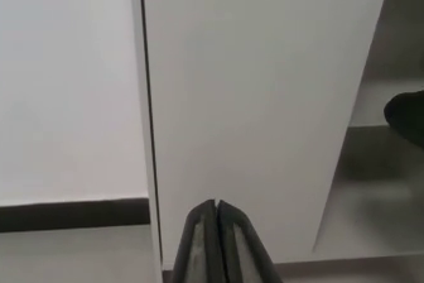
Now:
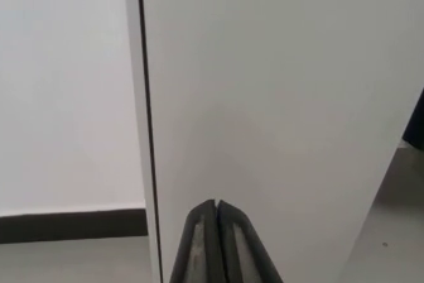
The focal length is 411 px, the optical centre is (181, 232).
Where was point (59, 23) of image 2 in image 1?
[75, 32]
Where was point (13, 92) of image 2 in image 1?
[33, 92]
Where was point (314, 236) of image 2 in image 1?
[289, 201]
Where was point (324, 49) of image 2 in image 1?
[282, 37]
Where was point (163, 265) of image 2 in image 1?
[162, 227]
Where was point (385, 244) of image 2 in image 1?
[356, 219]
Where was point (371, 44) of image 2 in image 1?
[317, 33]
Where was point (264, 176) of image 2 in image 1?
[242, 143]
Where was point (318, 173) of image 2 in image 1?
[286, 141]
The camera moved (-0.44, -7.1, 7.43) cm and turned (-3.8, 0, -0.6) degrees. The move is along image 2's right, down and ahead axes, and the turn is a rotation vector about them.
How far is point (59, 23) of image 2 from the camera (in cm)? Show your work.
Match in image 1: (75, 32)
Lens distortion: small
Without the rotation = (75, 32) rotated by (3.8, 0, 0.6) degrees = (74, -4)
Shift in y = -4 − 23 = -27 px
Pixels from centre = -4 − 232 = -236 px
Depth = (focal length × move down − pixels from centre × move ahead) ÷ shift = (411 × (-7.1) − (-236) × 7.43) ÷ (-27) = (-2918.1 − (-1753.48)) ÷ (-27) = -1164.62 ÷ (-27) = 43.1 cm
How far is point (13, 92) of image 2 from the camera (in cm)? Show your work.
Match in image 1: (33, 92)
Lens distortion: small
Without the rotation = (33, 92) rotated by (3.8, 0, 0.6) degrees = (31, 59)
Shift in y = 59 − 92 = -33 px
Pixels from centre = 59 − 232 = -173 px
Depth = (focal length × move down − pixels from centre × move ahead) ÷ shift = (411 × (-7.1) − (-173) × 7.43) ÷ (-33) = (-2918.1 − (-1285.39)) ÷ (-33) = -1632.71 ÷ (-33) = 49.5 cm
